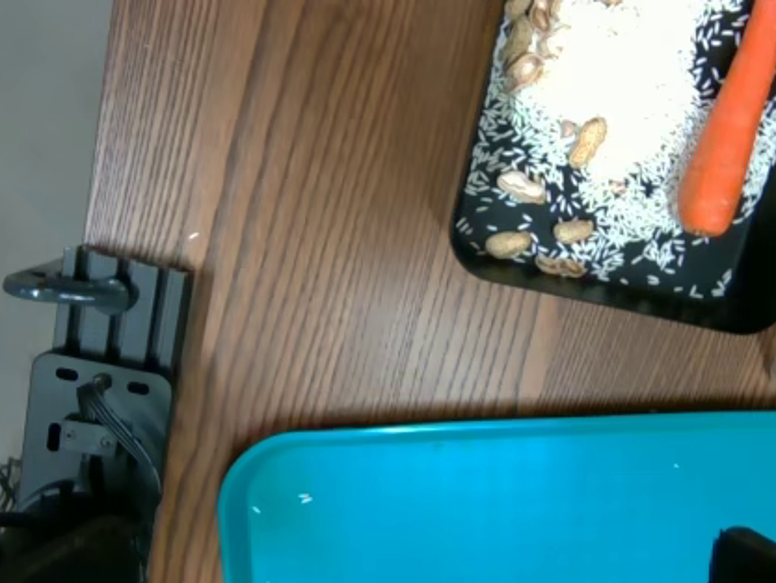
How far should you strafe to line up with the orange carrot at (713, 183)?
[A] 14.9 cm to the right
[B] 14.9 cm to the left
A

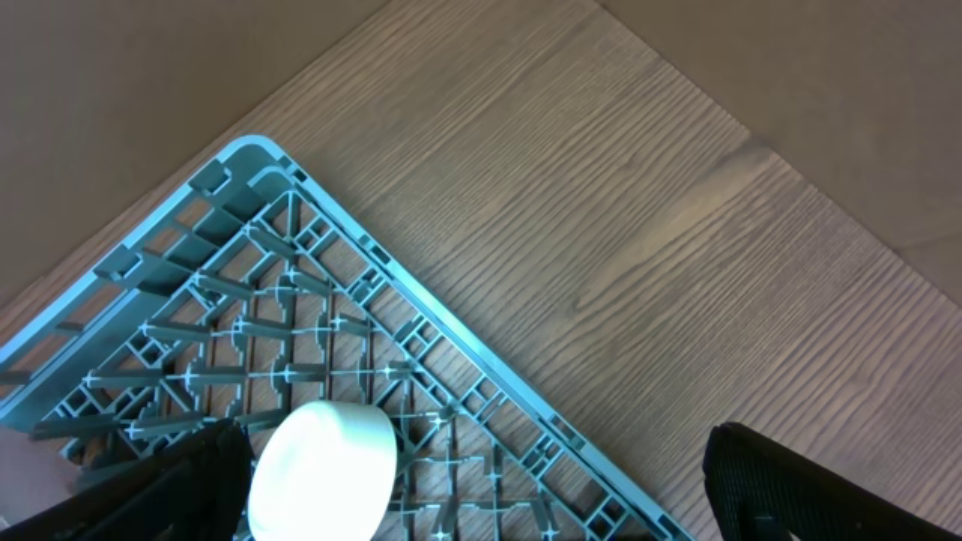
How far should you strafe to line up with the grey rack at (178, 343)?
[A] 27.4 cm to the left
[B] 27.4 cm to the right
A

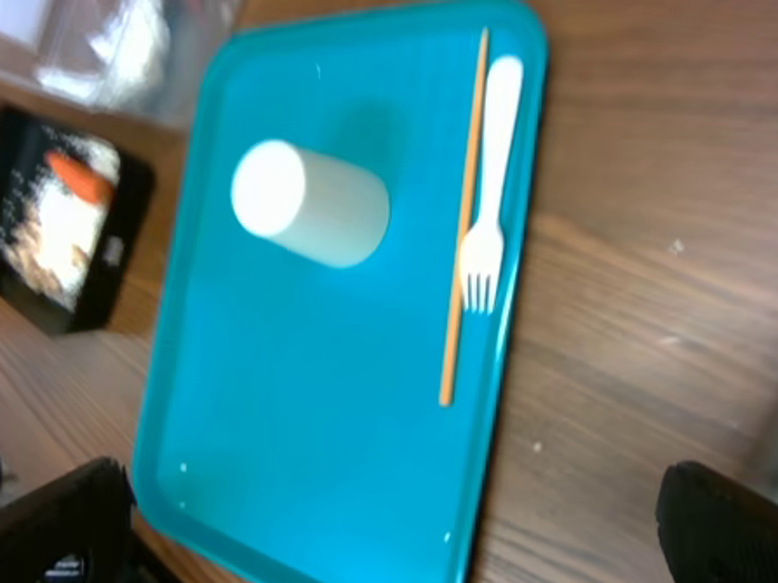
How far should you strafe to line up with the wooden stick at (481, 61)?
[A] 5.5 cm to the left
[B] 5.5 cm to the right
B

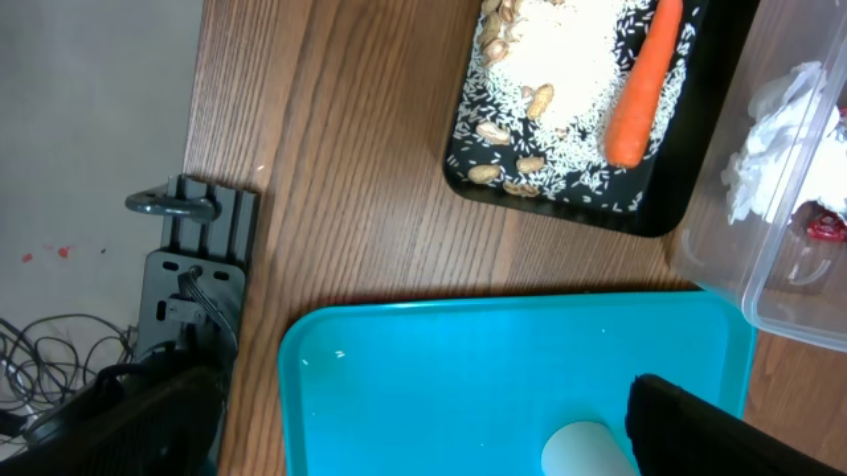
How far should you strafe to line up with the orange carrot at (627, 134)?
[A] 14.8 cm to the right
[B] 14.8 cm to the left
A

